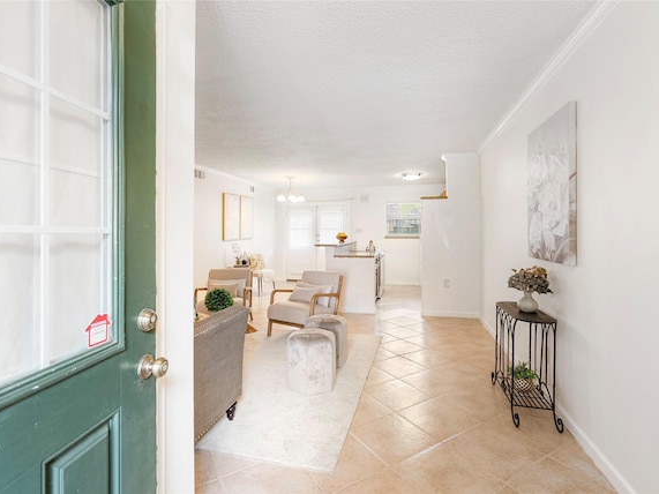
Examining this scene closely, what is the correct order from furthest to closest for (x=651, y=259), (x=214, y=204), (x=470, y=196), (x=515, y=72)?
(x=214, y=204) → (x=470, y=196) → (x=515, y=72) → (x=651, y=259)

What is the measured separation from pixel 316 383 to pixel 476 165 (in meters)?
3.84

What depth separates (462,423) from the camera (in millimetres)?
2239

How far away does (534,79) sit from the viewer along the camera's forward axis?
8.38ft

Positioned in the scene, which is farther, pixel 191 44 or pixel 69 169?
pixel 191 44

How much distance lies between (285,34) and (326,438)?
97.6 inches

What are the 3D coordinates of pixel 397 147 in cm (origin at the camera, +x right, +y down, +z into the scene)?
(94, -138, 455)

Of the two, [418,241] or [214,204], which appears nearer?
[214,204]

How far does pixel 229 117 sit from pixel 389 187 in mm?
5279

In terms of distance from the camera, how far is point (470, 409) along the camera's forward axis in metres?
2.42

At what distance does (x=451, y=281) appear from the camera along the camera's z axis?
5.02 meters

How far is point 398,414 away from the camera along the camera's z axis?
2.34 meters

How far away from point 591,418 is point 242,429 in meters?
2.10

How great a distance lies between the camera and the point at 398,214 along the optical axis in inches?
318

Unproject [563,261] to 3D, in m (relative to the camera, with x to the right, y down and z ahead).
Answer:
(1.52, 0.09, 2.15)

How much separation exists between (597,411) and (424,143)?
11.2 feet

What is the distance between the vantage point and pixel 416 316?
16.7ft

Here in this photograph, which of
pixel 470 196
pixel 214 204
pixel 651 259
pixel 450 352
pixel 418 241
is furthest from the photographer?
pixel 418 241

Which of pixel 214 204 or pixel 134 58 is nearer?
pixel 134 58

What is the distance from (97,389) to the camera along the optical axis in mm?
768

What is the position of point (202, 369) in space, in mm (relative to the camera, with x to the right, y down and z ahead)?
(-728, 705, 1885)

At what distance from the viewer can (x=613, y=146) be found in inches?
66.2

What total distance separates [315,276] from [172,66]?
346 cm
